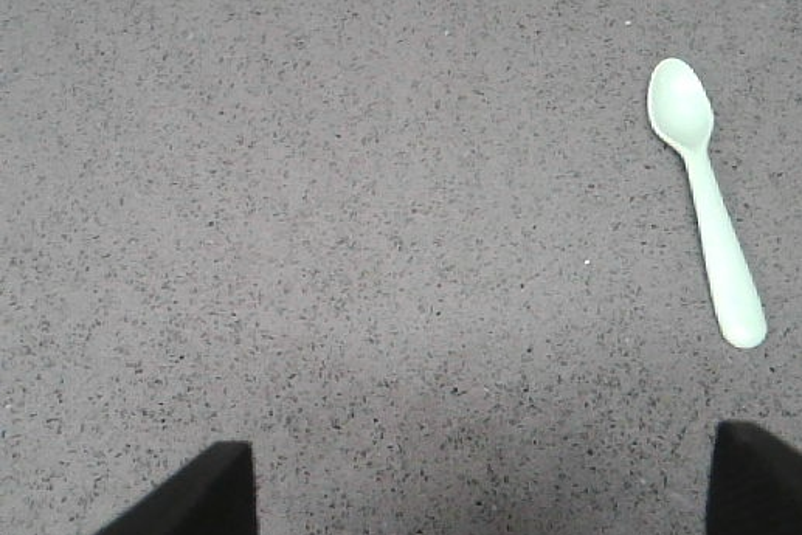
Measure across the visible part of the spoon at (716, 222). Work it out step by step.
True size ≈ 15.8 cm
Edge pixels: (663, 60), (757, 344)
Size in pixels = sqrt((757 - 663)^2 + (344 - 60)^2) = 299 px
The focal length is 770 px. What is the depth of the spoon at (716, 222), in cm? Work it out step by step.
Distance from the camera = focal length * true size / size in pixels = 770 * 15.8 / 299 = 40.7 cm
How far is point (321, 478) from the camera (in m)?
0.346
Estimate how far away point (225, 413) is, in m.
0.357
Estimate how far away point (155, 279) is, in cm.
38.2
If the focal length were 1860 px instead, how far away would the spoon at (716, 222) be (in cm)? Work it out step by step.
Distance from the camera = focal length * true size / size in pixels = 1860 * 15.8 / 299 = 98.3 cm
